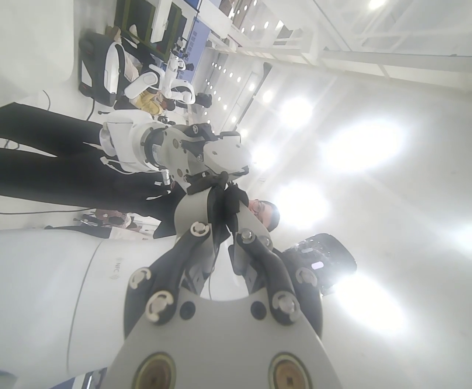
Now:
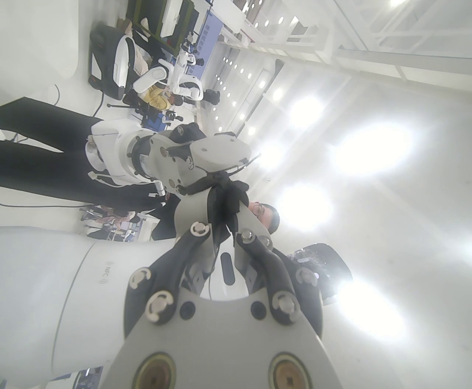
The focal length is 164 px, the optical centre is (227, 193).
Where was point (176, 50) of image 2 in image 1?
[166, 55]
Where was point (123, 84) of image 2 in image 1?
[114, 91]
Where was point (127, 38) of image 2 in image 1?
[116, 45]
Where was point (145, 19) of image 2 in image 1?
[133, 26]
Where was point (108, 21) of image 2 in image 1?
[96, 28]
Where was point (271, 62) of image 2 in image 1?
[260, 66]
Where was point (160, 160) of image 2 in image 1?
[171, 150]
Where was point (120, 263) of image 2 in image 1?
[129, 259]
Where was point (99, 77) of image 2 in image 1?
[89, 84]
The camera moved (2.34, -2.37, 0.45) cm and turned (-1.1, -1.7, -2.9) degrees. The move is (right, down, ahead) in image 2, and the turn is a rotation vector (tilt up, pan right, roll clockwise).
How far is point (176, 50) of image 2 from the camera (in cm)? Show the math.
Same point in image 1: (166, 55)
Lens distortion: small
With the camera's turn undone = (166, 55) rotated by (1.1, 1.7, 2.9) degrees = (178, 48)
Parallax in x = 178 - 176 = 2 px, too small to triangulate
Depth by eye ≈ 241.9 cm
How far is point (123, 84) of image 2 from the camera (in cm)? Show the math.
Same point in image 1: (114, 91)
Lens distortion: small
With the camera's turn undone = (114, 91) rotated by (1.1, 1.7, 2.9) degrees = (125, 83)
Parallax in x = 125 - 123 = 2 px, too small to triangulate
Depth by eye ≈ 188.7 cm
